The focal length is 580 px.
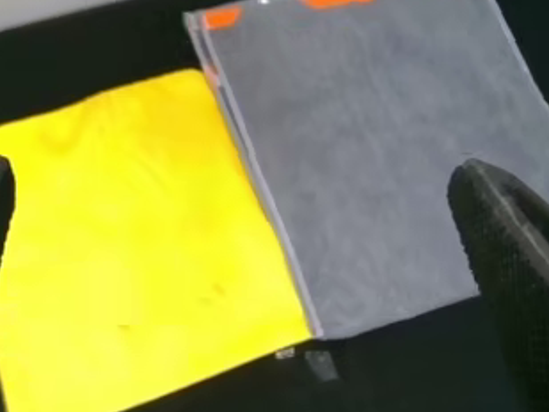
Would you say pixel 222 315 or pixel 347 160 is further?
pixel 347 160

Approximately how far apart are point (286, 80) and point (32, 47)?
249 mm

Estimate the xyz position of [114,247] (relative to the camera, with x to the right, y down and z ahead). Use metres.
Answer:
(-0.139, 0.036, 0.483)

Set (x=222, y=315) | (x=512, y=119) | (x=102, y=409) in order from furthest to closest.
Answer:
(x=512, y=119)
(x=222, y=315)
(x=102, y=409)

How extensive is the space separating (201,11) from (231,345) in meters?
0.34

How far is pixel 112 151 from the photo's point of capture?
51.2 cm

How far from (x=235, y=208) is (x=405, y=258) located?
0.16m

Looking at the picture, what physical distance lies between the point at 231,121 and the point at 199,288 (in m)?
0.16

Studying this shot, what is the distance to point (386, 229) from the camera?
0.54 metres

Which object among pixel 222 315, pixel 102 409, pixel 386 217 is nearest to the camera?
pixel 102 409

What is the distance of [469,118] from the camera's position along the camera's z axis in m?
0.63

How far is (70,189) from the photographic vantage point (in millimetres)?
490

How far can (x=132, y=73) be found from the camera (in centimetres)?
54.5

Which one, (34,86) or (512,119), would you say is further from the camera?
(512,119)

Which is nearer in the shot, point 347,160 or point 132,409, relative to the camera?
point 132,409

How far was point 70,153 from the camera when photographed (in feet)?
1.63

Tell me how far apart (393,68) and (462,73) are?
0.251 ft

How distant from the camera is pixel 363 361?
1.610ft

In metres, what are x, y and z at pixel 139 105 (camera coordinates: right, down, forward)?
(-0.127, -0.094, 0.532)

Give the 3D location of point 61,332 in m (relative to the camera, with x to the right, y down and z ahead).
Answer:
(-0.173, 0.103, 0.440)

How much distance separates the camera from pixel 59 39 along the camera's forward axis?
540 millimetres

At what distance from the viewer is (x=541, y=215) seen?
0.366 feet

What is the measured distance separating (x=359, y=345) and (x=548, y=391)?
16.11 inches
